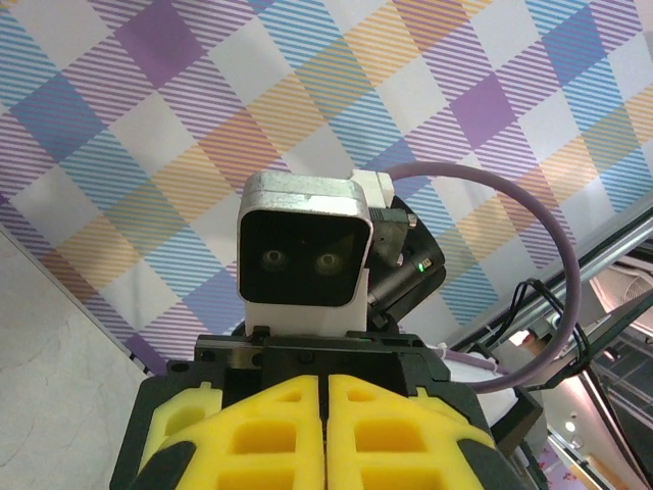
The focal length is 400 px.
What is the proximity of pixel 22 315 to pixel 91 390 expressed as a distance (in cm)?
11.1

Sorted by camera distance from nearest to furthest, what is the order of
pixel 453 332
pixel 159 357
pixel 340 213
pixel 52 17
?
pixel 340 213
pixel 52 17
pixel 159 357
pixel 453 332

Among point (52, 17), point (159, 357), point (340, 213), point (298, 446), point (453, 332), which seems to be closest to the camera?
point (298, 446)

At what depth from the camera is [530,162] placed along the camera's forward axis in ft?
2.24

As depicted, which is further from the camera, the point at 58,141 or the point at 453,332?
the point at 453,332

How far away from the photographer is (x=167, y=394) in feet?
0.41

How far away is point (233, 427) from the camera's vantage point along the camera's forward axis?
0.226ft

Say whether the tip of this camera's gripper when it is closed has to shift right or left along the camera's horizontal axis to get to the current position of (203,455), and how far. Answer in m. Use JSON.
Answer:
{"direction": "left", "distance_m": 0.018}

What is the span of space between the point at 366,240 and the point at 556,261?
747 millimetres

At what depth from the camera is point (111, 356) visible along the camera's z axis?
527 millimetres

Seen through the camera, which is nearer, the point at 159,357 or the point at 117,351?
the point at 117,351

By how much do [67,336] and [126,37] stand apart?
0.40m

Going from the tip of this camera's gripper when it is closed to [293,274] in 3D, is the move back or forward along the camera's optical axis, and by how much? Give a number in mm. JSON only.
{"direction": "forward", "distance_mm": 42}

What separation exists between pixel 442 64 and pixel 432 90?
0.04m

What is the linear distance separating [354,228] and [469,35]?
61.8 cm

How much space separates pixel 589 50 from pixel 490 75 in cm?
17.3

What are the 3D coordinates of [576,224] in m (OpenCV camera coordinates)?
(0.473, -0.041, 0.733)

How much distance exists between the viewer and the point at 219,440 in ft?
0.21

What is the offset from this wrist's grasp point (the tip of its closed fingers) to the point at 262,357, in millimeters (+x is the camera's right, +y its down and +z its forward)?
(-23, 7, 58)

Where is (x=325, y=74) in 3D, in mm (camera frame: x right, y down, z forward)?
(8, -256, 593)

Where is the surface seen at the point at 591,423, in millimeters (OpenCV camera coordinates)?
(2970, 1941, 4352)

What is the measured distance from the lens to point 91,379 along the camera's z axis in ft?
1.53

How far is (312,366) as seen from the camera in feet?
0.49

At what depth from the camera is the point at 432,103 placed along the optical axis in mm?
628

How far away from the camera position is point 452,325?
29.26 inches

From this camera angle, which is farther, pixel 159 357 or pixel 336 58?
pixel 159 357

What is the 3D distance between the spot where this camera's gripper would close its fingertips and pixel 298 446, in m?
0.03
